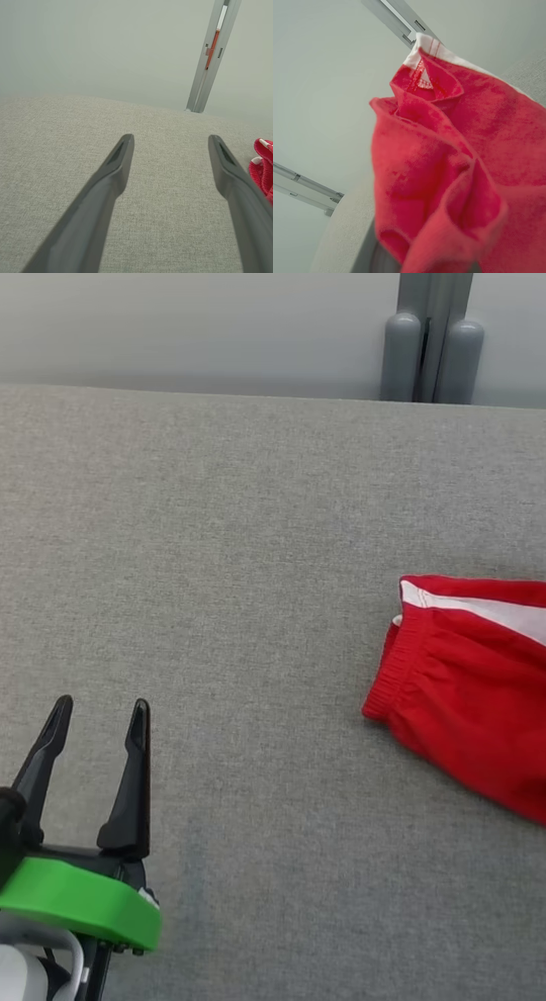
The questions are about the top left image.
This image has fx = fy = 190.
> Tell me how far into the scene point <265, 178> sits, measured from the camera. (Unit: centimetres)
Roughly 22.8 cm.
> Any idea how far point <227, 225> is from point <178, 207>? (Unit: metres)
The distance is about 0.060 m.
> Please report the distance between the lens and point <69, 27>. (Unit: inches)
About 25.5 in from the camera.
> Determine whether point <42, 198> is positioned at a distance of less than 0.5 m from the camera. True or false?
true
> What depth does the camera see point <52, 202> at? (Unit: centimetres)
The depth is 21.7 cm.
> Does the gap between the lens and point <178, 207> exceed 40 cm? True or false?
false
